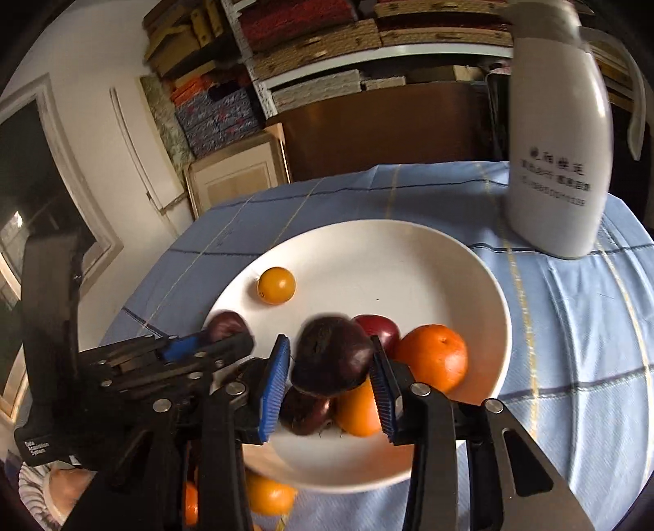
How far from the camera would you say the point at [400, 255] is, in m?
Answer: About 0.249 meters.
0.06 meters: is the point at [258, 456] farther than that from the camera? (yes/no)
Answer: Yes
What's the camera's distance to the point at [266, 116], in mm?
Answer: 954 millimeters or so.
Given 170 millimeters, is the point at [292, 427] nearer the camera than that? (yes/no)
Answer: Yes
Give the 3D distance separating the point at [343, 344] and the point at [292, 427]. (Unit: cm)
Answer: Around 7.3 centimeters, point to point.
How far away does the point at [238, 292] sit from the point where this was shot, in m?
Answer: Around 0.251 meters.
